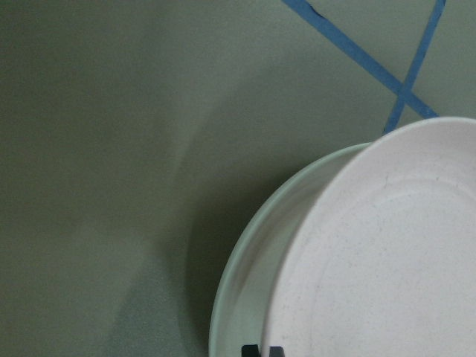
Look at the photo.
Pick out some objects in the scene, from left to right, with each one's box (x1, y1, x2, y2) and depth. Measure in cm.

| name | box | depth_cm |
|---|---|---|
| blue tape | [283, 0, 438, 118] | 25.1 |
| blue tape | [384, 0, 446, 134] | 24.5 |

